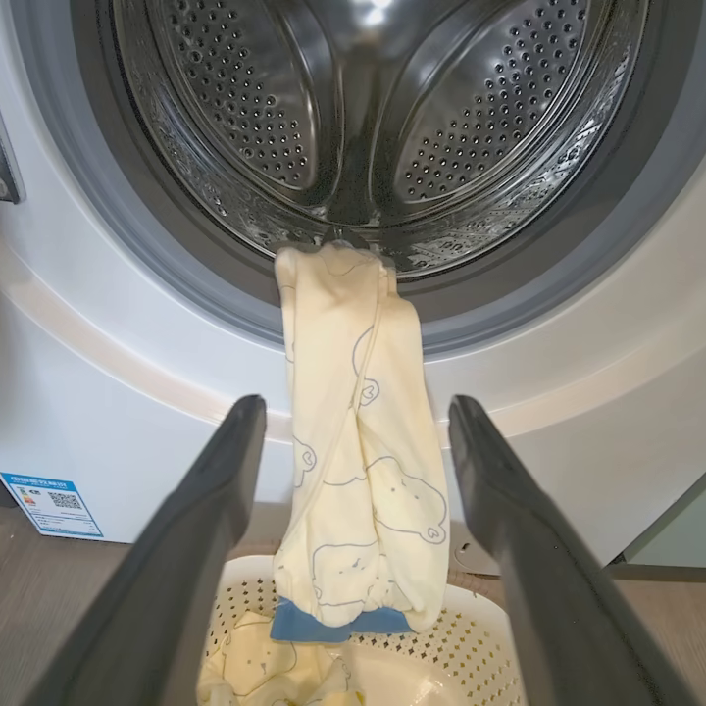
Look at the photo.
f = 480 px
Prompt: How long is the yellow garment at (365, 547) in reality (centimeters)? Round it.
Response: About 28 centimeters

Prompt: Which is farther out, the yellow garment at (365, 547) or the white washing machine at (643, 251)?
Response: The yellow garment

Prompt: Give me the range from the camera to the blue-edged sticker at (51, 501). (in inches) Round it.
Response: About 18 inches

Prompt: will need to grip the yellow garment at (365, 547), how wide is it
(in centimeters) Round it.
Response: About 10 centimeters

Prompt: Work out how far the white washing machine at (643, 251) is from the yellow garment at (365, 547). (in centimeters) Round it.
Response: About 27 centimeters

